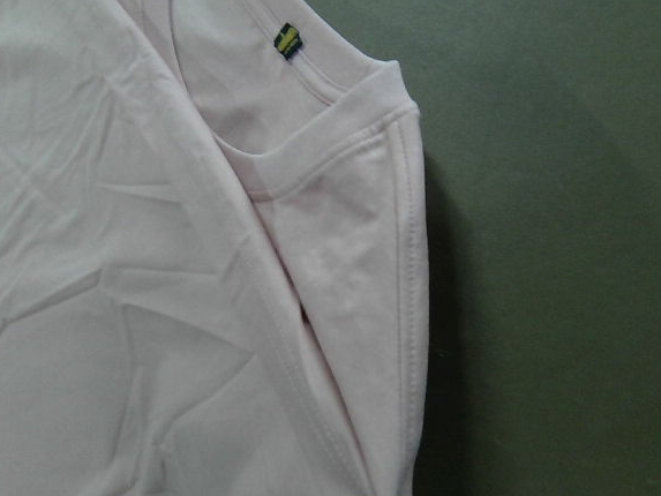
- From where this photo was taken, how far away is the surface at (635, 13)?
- 20.5 cm
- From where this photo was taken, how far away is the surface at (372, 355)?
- 18.6 cm
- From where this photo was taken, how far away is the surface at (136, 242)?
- 26.5 cm
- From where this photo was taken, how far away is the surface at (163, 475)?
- 25.0 cm
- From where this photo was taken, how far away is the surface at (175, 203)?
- 25.7 cm
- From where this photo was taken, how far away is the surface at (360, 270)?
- 20.1 cm
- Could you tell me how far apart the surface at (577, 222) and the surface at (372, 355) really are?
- 9.7 cm
